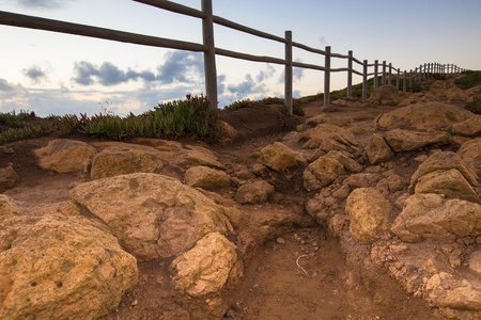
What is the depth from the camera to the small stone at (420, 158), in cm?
373.3
